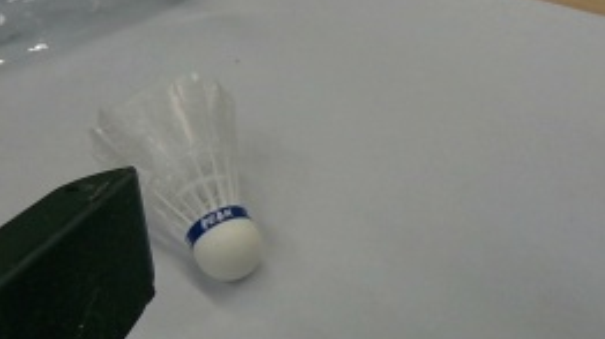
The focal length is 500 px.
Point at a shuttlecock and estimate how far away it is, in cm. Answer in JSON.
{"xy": [195, 178], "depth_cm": 19.3}
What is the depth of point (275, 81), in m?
0.307
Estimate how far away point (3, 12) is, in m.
0.388
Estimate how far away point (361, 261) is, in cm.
20.5
